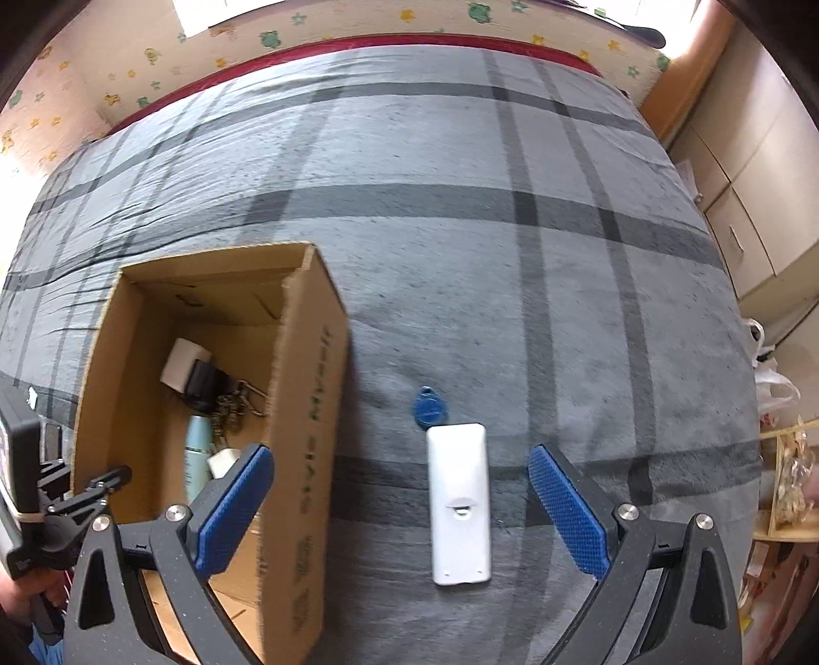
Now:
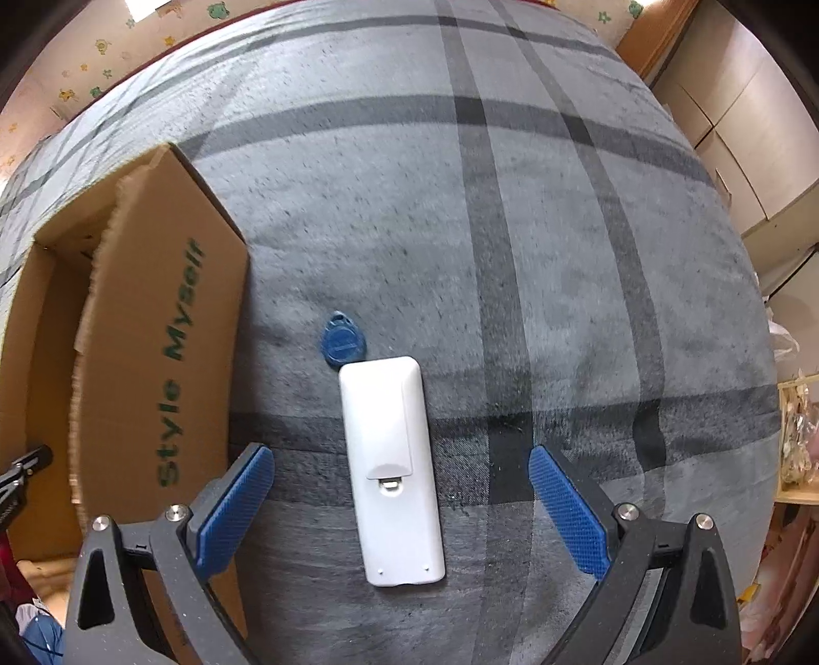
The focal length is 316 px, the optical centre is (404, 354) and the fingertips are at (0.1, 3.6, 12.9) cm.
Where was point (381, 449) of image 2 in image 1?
[458, 487]
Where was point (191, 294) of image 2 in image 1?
[323, 369]
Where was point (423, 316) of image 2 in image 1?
[488, 394]
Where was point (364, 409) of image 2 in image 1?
[446, 459]
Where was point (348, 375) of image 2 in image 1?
[434, 434]
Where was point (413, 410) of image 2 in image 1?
[479, 461]
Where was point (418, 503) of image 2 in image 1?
[479, 524]
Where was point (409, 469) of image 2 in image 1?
[476, 501]
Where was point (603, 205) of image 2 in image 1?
[623, 301]
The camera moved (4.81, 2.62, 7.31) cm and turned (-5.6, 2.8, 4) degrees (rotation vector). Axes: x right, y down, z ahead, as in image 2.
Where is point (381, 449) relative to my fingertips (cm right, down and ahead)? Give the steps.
Same point in image 1: (458, 487)
Lens distortion: too large to triangulate
Depth: about 16.1 cm
Right of the camera: about -1.2 cm
Down from the camera: about 5.0 cm
Offset = (right, down, depth) - fingertips = (-1.2, 5.0, 16.1) - (0.1, 3.6, 12.9) = (-1.3, 1.4, 3.2) cm
Would the fingertips close on that exact spot? no
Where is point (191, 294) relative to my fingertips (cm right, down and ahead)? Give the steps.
Same point in image 1: (323, 369)
Lens distortion: too large to triangulate
Depth: about 13.8 cm
Right of the camera: about -11.4 cm
Down from the camera: about -3.2 cm
Offset = (right, down, depth) - fingertips = (-11.4, -3.2, 13.8) - (0.1, 3.6, 12.9) = (-11.5, -6.8, 0.9) cm
Would the fingertips close on that exact spot? no
